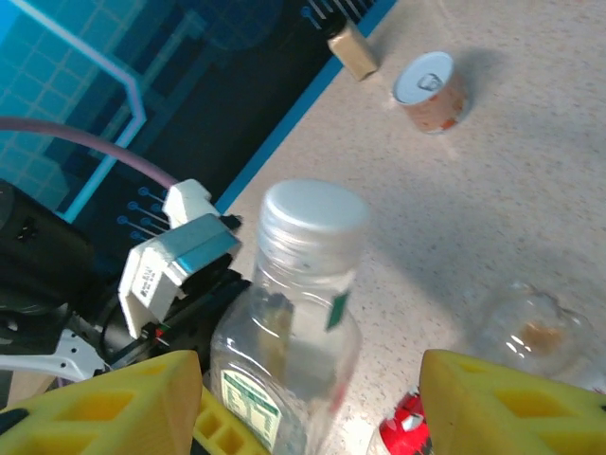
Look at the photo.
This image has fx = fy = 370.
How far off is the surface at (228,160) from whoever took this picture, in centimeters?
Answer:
~74.7 cm.
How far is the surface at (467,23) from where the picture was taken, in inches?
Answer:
~20.2 in.
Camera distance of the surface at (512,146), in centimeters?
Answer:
~39.1 cm.
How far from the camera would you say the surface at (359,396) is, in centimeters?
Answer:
~38.4 cm.
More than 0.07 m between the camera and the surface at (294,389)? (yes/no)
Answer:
Yes.
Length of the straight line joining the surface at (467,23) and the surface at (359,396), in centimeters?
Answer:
~50.9 cm.
